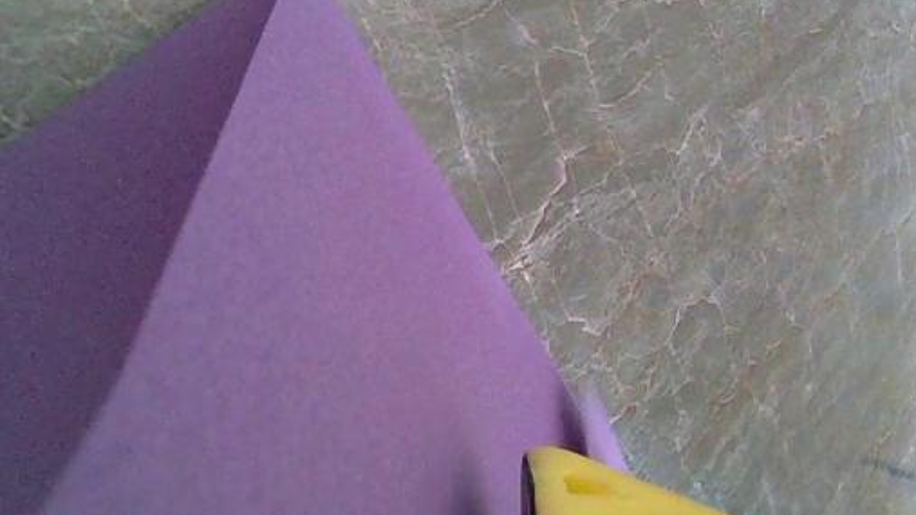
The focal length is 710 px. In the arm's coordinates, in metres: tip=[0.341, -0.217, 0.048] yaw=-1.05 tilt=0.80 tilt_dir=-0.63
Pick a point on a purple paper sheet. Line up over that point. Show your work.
Purple paper sheet: pixel (232, 421)
Where the gripper would land: (421, 448)
Gap right in the picture ≈ -0.031 m
Gap up in the picture ≈ 0.017 m
Picture right, in the arm's axes = (cos(yaw), sin(yaw)) = (cos(-1.05), sin(-1.05)) = (0.498, -0.867)
Picture up, in the arm's axes = (-sin(yaw), cos(yaw)) = (0.867, 0.498)
Move = gap right × picture right + gap up × picture up = -0.031 × (0.498, -0.867) + 0.017 × (0.867, 0.498) = (-0.001, 0.035) m
Goal = tip + move = (0.341, -0.217) + (-0.001, 0.035) = (0.340, -0.182) m
Distance to move = √((-0.001)² + 0.035²) = 0.035 m
Lined up already (within 0.02 m)? 0.035 ≥ 0.02, so no
